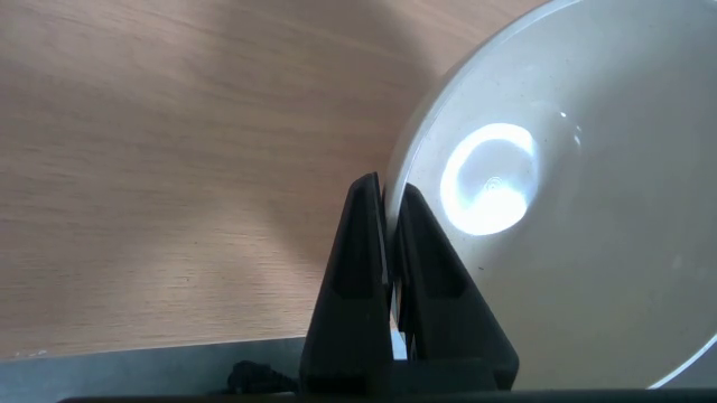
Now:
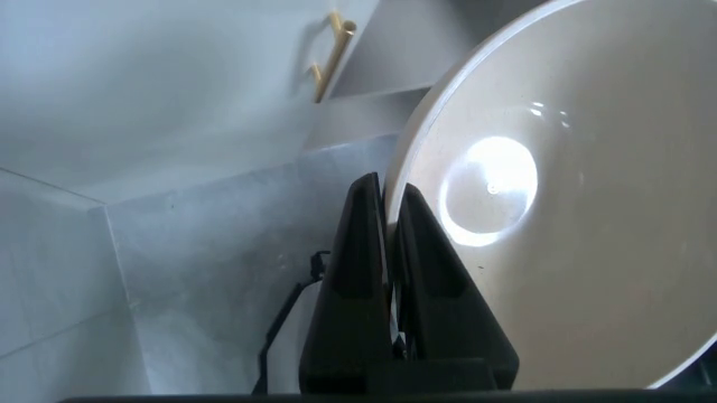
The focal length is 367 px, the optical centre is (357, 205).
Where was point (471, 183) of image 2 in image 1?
moved
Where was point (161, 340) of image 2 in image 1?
out of view
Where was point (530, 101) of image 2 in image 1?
moved
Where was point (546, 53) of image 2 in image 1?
moved
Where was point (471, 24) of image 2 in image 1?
hidden
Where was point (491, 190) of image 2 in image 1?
moved
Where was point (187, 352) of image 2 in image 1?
out of view
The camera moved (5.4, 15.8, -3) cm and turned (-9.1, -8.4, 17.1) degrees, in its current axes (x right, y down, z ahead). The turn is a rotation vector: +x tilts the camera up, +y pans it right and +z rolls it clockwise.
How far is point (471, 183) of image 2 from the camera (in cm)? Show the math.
Match in image 1: it moved, so can't triangulate
Estimated depth: about 18.7 cm
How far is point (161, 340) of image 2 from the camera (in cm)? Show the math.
Match in image 1: out of view, so can't triangulate
Estimated depth: about 80.3 cm
